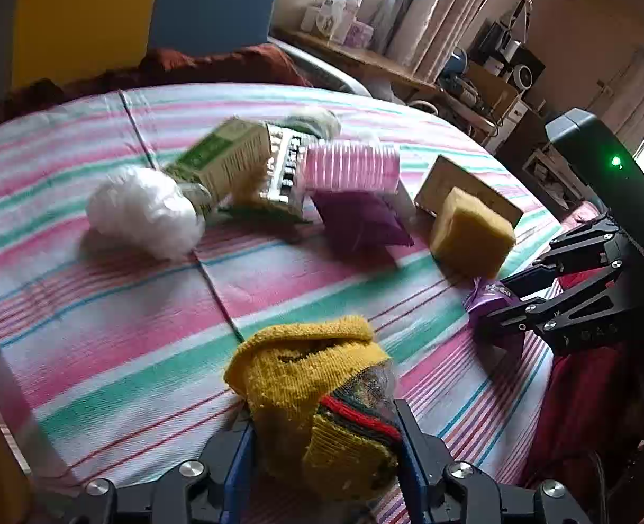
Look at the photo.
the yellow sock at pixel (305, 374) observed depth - 0.096 m
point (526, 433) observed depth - 0.169 m
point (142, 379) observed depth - 0.119 m
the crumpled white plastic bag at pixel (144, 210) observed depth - 0.149 m
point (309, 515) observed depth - 0.103 m
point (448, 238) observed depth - 0.250 m
